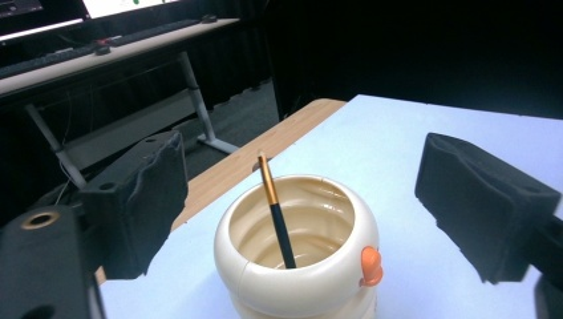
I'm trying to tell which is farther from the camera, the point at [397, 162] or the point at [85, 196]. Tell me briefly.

Farther: the point at [397, 162]

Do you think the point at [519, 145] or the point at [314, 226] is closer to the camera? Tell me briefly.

Going with the point at [314, 226].

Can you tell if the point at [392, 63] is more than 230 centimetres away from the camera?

nope

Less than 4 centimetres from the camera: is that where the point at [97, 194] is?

nope

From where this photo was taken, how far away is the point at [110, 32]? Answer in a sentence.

The camera is 145.2 centimetres from the point at [110, 32].

